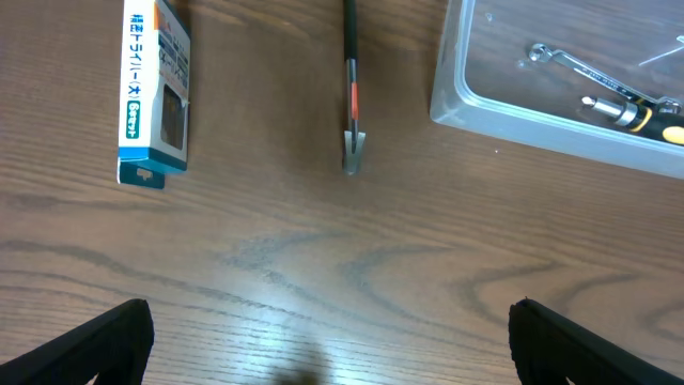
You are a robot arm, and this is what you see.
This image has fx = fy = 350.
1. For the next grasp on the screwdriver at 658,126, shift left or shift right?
Confirmed: right.
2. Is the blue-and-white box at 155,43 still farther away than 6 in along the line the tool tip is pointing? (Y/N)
Y
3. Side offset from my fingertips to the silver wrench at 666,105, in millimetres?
My estimate is 338 mm to the right.
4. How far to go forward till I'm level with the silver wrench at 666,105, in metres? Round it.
0.30 m from the fingertips.
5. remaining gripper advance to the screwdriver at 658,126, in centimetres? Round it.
26 cm in the pointing direction.
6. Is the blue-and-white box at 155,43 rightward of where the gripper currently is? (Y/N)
N
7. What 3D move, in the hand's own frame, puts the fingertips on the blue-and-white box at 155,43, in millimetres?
It's 137 mm to the left, 60 mm up and 201 mm forward.
